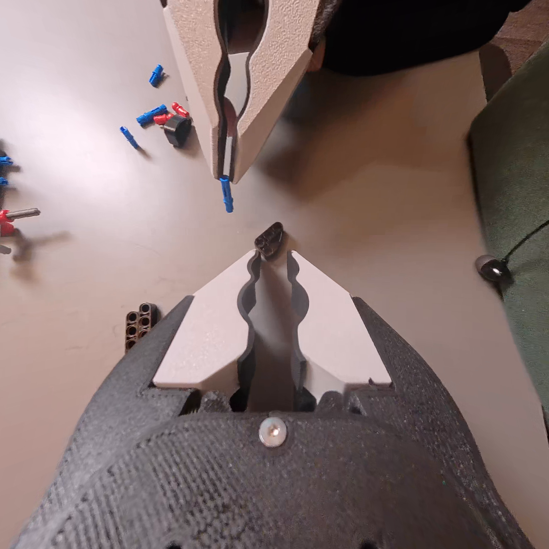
closer to camera: the point at (532, 40) or the point at (58, 153)? the point at (58, 153)
I want to know how far the point at (147, 315) is from the point at (200, 188). Use centimetres. approx. 9.4 centimeters
Find the distance between the point at (285, 398) and the camera. Use centimetres. approx. 14.1 centimeters
From where this photo was taken, how far away is the point at (525, 429), in centimetres? approx. 14.4 centimeters
How far from the camera would you say the point at (471, 334) is, in centimetres? approx. 15.5 centimeters
distance camera the point at (147, 315)
Use centimetres. approx. 13.9 centimeters
How far does the camera sit from the point at (200, 188), in centimetres? approx. 16.6 centimeters
Measure how far the point at (532, 40) and the point at (58, 153) are from each other. Use centimetres. approx. 189.1 centimeters
